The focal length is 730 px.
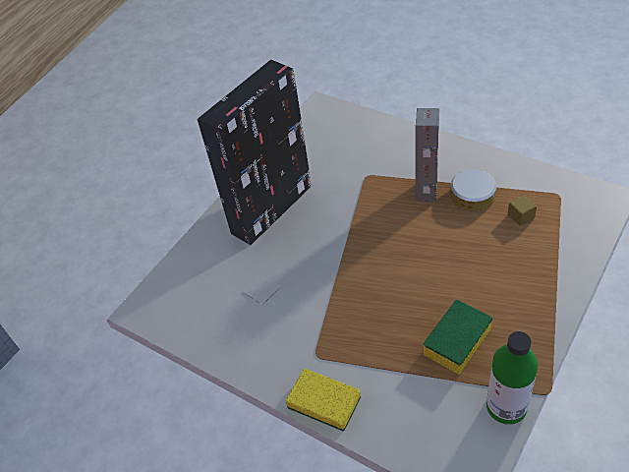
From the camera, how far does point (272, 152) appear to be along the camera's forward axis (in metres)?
1.306

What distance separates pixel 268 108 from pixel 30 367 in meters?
1.569

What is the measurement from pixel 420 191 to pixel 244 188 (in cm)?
34.0

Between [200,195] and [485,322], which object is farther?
[200,195]

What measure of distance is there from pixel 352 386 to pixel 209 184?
6.029 feet

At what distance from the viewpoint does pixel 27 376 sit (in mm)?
2366

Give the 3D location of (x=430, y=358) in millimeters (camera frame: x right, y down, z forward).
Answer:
(188, 198, 1174)

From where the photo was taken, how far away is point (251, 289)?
1308 millimetres

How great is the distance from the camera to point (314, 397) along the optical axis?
3.711 feet

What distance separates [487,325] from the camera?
46.11 inches

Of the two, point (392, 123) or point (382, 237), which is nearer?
point (382, 237)

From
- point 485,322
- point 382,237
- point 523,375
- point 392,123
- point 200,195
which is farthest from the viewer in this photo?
point 200,195

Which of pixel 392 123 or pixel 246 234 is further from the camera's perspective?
pixel 392 123

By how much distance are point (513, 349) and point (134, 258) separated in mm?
1920

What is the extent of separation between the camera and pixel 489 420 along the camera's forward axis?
1.102 m

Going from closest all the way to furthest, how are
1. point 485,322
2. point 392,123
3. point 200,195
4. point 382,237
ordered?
point 485,322, point 382,237, point 392,123, point 200,195

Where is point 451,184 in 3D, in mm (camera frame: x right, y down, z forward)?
(260, -98, 1380)

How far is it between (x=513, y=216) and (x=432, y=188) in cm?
15.7

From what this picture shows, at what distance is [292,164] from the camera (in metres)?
1.374

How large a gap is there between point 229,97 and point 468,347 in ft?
1.847

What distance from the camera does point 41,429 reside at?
2.234 metres

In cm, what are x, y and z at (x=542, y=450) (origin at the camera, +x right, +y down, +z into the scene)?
(63.3, 59.8, 202.4)

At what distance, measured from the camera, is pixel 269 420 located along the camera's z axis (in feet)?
7.127
